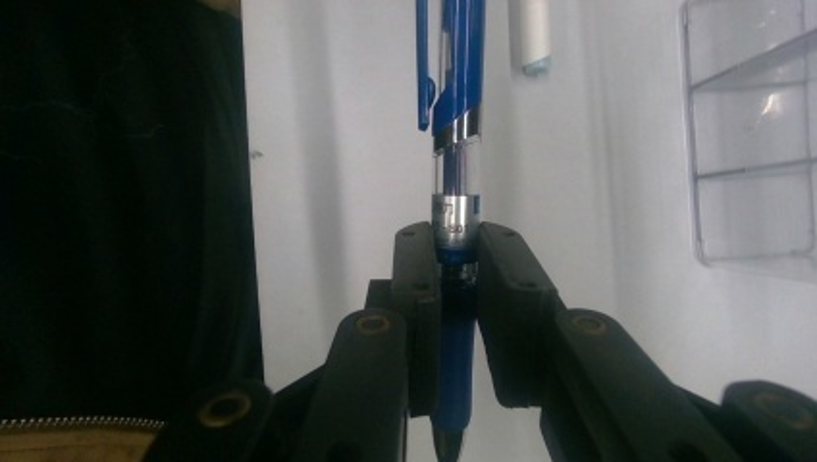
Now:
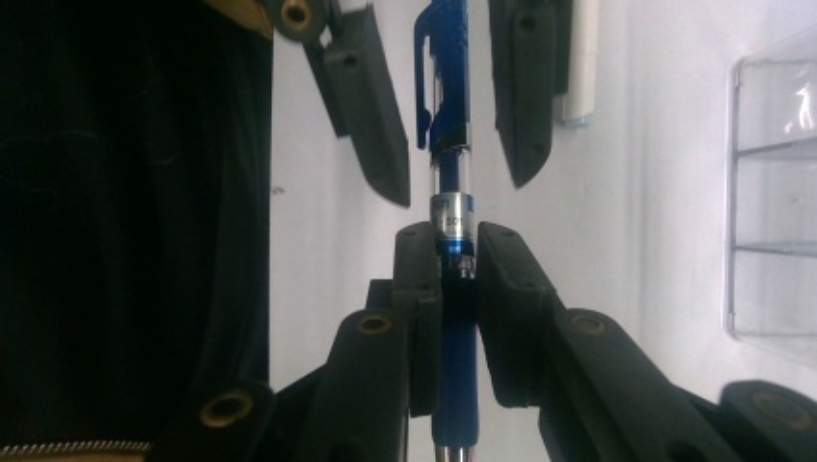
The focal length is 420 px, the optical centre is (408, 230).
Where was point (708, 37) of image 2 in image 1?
out of view
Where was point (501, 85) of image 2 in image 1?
moved
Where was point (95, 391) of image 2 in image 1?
[92, 365]
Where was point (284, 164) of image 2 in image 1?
[259, 130]
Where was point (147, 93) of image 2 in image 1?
[122, 74]
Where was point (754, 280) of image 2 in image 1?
[718, 207]
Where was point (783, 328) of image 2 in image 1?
[749, 251]
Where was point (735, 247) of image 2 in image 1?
[697, 176]
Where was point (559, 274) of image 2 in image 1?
[533, 215]
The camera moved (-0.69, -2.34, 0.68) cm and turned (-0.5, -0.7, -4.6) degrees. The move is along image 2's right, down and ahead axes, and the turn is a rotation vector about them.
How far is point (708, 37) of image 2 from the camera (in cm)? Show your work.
In image 1: out of view, so can't triangulate
Estimated depth ~ 18.5 cm
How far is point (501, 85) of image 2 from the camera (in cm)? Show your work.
In image 1: it moved, so can't triangulate
Estimated depth ~ 8.9 cm
